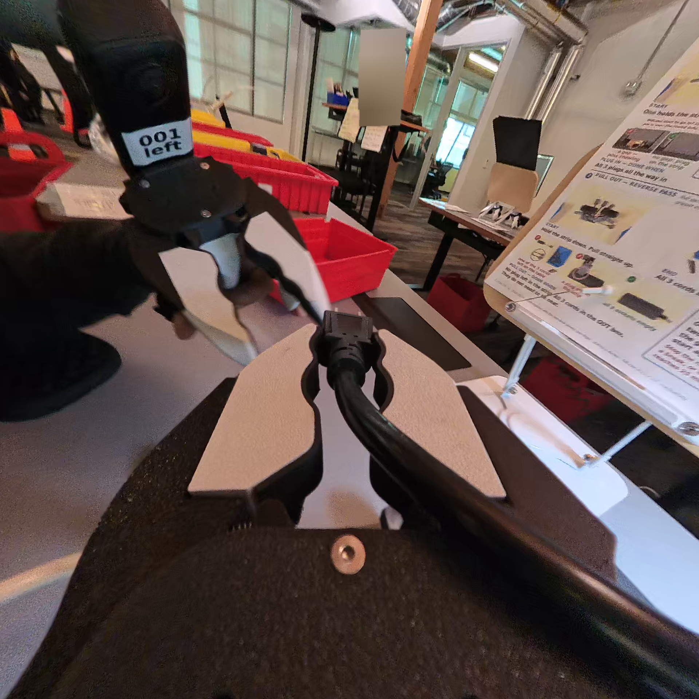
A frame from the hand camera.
the instruction board @ (605, 264) depth estimate:
0.32 metres.
distance the black three-prong plug @ (346, 326) to the instruction board @ (605, 264):
0.35 metres.
measured depth of the black three-prong plug @ (346, 326):
0.13 metres.
the spot at (290, 501) camera distance:
0.07 metres.
the spot at (161, 11) distance from viewpoint:
0.12 metres.
the spot at (659, 388) or the spot at (473, 136) farther away:
The spot at (473, 136).
larger camera distance the spot at (219, 297) or the spot at (302, 648):
The spot at (219, 297).
